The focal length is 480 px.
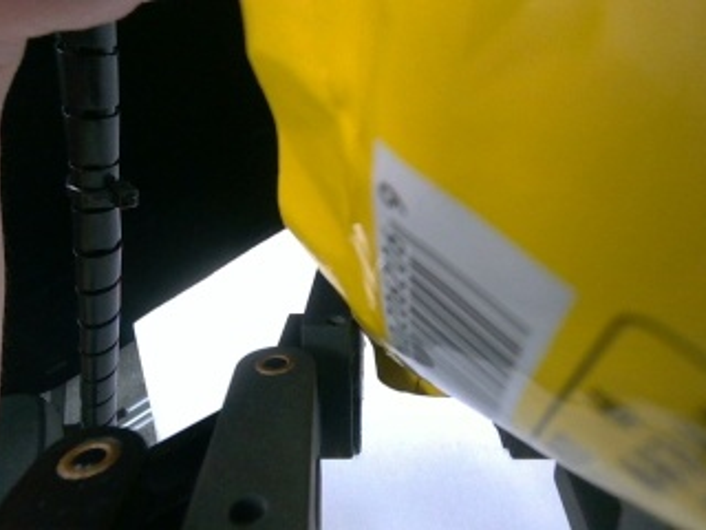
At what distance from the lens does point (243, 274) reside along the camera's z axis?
0.352 m

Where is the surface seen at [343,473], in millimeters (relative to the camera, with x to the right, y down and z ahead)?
(-4, 98, 225)

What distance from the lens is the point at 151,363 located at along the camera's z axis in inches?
12.77

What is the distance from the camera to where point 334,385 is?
3.37 inches

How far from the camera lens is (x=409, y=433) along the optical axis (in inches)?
8.92

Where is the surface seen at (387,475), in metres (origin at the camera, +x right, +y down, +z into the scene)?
(0.016, 0.096, 0.217)

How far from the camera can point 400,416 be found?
234 millimetres

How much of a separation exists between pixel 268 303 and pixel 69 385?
131.6 cm

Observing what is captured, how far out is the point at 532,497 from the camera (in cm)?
18.9

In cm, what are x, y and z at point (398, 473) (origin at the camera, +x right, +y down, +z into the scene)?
(2.1, 9.5, 21.6)

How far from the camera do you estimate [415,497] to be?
20.6 centimetres

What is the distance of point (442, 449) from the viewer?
216 millimetres

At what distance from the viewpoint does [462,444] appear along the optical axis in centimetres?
21.4
